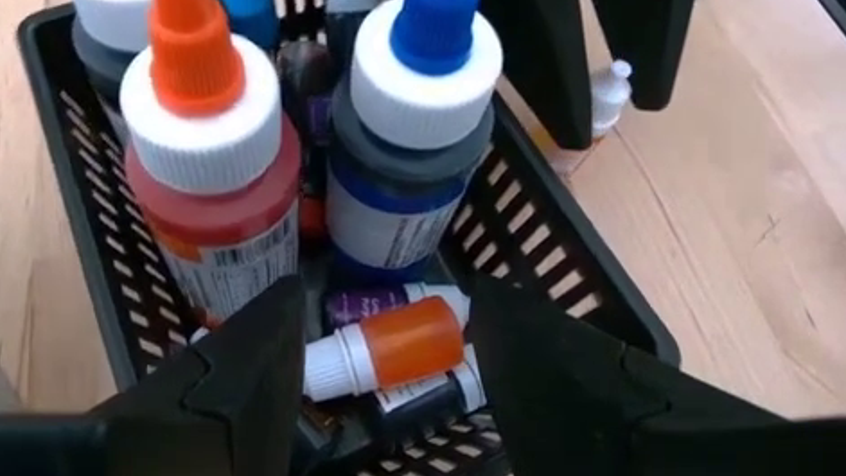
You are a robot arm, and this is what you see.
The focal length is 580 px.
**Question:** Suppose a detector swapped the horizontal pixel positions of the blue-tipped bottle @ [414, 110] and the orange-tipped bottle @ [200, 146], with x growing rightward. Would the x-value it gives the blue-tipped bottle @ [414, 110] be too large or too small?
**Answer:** too small

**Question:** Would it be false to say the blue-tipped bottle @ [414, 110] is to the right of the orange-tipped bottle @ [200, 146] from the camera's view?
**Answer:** no

